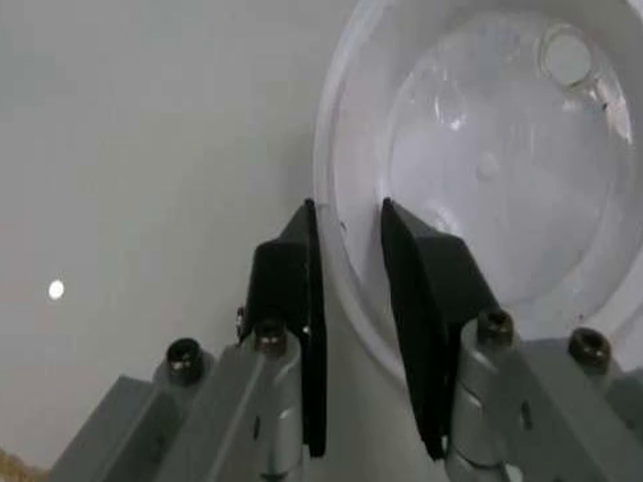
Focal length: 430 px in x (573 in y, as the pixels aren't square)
How far from the camera would you say the round white translucent plastic lid at (x=519, y=136) is?
about 6.1in
Please report the distance between the lens and the point at (x=497, y=94).
about 6.3in
Estimate how far the round white translucent plastic lid at (x=519, y=136) lies from the point at (x=106, y=211) in the physical scene.
about 5.7in
